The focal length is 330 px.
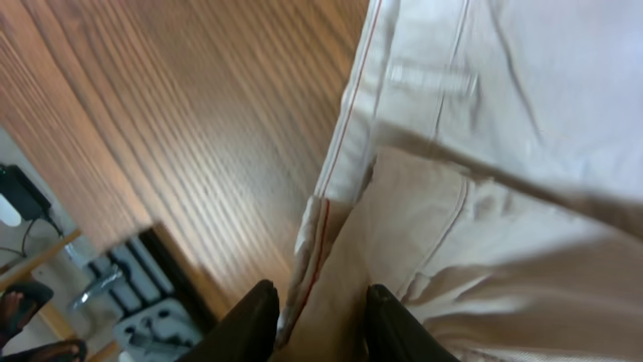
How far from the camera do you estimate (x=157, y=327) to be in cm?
25.6

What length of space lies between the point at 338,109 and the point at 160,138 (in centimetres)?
13.4

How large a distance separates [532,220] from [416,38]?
0.143 metres

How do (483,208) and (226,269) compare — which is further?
(226,269)

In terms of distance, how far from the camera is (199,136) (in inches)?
9.39

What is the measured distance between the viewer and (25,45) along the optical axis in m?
0.234

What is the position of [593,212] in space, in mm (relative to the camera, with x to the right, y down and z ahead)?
(179, 20, 214)

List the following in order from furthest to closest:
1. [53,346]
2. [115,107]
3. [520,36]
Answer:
[53,346]
[115,107]
[520,36]

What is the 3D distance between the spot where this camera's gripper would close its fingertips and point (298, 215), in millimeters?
153

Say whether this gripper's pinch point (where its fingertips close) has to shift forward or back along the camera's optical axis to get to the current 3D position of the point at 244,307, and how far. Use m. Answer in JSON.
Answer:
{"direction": "back", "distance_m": 0.020}

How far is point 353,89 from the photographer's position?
0.720 ft

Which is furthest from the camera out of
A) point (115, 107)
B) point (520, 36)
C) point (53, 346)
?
point (53, 346)

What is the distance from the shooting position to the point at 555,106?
0.204 meters

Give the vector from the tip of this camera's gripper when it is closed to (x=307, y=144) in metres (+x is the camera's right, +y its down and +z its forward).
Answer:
(-0.009, -0.060, 0.137)

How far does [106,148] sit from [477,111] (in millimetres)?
269

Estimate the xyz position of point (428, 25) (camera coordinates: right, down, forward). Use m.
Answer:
(0.067, -0.098, 0.204)

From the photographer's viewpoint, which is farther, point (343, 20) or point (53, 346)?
point (53, 346)

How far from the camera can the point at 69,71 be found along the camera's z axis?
0.772ft

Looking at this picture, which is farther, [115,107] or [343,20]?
[115,107]

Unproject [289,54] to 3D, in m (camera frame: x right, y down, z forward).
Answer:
(-0.022, -0.085, 0.218)

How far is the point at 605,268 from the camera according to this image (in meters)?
0.212

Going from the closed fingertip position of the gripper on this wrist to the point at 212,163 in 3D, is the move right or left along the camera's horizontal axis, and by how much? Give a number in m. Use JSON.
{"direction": "left", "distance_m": 0.081}

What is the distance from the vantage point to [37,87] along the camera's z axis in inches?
9.48

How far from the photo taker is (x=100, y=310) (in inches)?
51.46

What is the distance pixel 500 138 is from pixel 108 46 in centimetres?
27.7

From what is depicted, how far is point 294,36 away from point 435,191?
13.9cm

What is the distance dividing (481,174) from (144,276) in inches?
10.28
